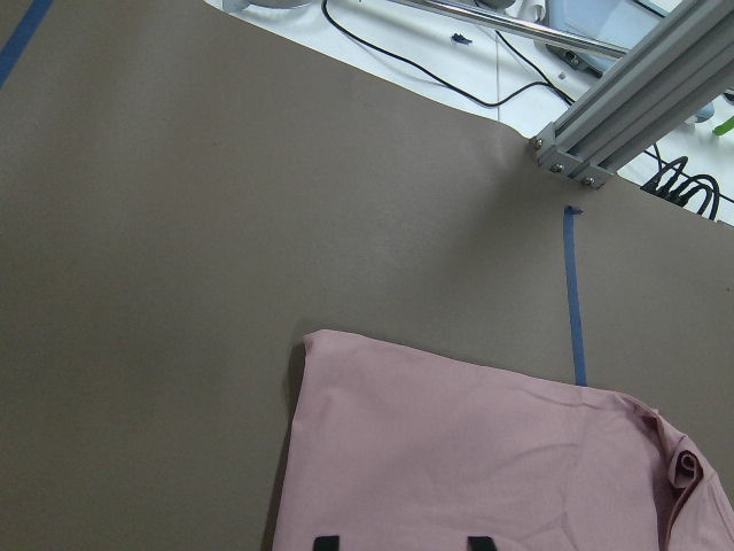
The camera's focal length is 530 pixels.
(1) I want to know how far the spot at (535, 101) is from the camera. (in cm)
Solution: 67.5
(2) What depth does the camera see the spot at (286, 264) at (cm)?
Solution: 31.7
(3) In three-dimensional space, how far apart are the spot at (634, 302) and the spot at (541, 162) (cm)?
Solution: 13.5
(4) Give the depth of the spot at (541, 162) relative to the camera. (in cm)
Solution: 44.0
